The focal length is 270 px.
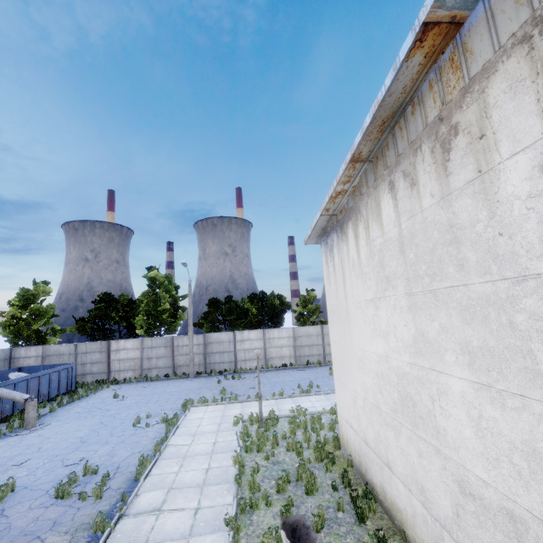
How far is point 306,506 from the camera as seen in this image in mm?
7238

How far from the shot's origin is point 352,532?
6.28 meters

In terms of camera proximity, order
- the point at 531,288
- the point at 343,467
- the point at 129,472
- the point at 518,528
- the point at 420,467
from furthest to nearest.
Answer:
the point at 129,472, the point at 343,467, the point at 420,467, the point at 518,528, the point at 531,288

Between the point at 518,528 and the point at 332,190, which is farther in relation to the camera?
the point at 332,190

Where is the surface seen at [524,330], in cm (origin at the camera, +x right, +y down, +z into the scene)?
(289, 67, 310)

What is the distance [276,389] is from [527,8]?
19332mm

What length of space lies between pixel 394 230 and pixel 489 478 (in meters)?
4.18

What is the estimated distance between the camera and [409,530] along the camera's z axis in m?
5.73

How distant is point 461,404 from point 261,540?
5179 millimetres

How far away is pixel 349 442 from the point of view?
9031 mm

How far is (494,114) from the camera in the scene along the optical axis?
333cm

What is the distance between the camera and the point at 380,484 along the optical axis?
6957 millimetres

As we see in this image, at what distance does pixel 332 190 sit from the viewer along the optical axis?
7.65 meters

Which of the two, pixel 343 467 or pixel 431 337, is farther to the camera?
pixel 343 467

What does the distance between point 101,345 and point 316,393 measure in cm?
2039

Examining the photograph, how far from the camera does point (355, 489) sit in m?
7.14

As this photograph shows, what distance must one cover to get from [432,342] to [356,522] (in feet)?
17.2

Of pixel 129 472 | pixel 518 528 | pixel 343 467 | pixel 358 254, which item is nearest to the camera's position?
pixel 518 528

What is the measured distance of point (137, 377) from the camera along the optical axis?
82.6ft

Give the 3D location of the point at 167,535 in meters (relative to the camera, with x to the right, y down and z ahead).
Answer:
(-2.51, 6.38, 6.55)

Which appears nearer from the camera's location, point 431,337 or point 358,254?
point 431,337

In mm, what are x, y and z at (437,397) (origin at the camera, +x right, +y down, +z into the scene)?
(2833, 2152, 4637)

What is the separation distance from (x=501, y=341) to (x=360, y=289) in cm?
420
